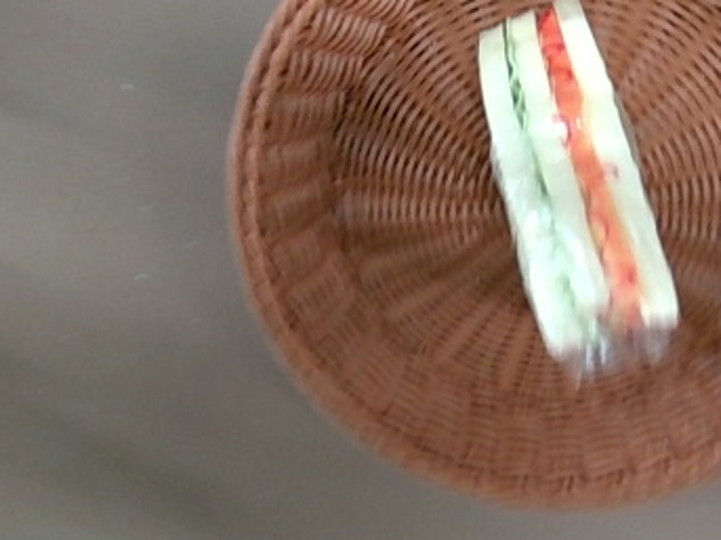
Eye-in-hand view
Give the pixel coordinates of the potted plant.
This photo doesn't show any potted plant.
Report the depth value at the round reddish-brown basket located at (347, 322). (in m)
The camera depth at the round reddish-brown basket located at (347, 322) is 0.414 m.
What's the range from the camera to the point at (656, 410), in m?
From the look of it, the point at (656, 410) is 0.392 m from the camera.
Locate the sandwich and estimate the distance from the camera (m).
(574, 196), 0.299 m
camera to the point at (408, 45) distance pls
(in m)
Looking through the camera, the point at (408, 45) is about 0.380 m away.
